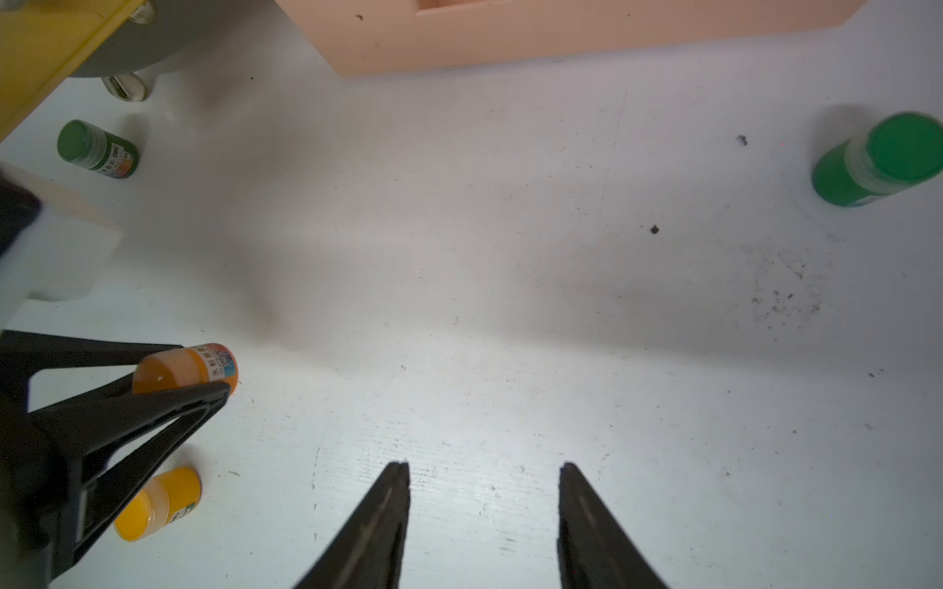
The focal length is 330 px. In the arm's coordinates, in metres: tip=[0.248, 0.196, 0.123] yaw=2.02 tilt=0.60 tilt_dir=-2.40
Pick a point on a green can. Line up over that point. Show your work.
Green can: at (90, 148)
Going straight down, the gripper lands at: (512, 398)
Error right in the image ≈ -0.330 m
Error up in the image ≈ 0.172 m
Image right, in the arm's axes = (cos(yaw), sin(yaw)) = (cos(2.02), sin(2.02)) = (-0.434, 0.901)
Image up, in the arm's axes = (-sin(yaw), cos(yaw)) = (-0.901, -0.434)
Move = error right · image right + error up · image up = -0.330 · (-0.434, 0.901) + 0.172 · (-0.901, -0.434) = (-0.012, -0.372) m
New position = tip + move = (0.248, 0.196) + (-0.012, -0.372) = (0.236, -0.176) m
Length of the move = √((-0.012)² + (-0.372)²) = 0.372 m
Lined up before the move (within 0.02 m)? 0.372 ≥ 0.02, so no
